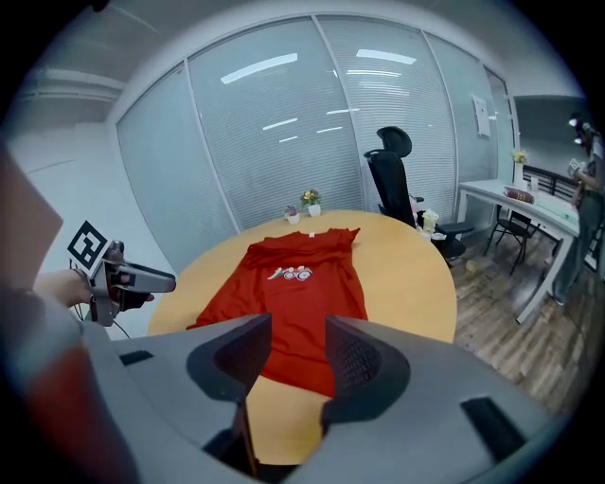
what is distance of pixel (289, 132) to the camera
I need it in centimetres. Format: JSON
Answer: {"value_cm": 85.7}
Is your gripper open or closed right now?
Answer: Your gripper is open.
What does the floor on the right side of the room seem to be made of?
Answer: Wood or wood-look planks
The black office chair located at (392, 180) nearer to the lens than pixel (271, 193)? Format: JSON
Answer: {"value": true}
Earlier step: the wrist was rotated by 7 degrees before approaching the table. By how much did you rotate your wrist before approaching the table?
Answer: 7 degrees
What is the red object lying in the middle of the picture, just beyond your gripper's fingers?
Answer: It is a red T-shirt.
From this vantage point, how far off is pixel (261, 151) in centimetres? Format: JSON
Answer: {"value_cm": 91.1}
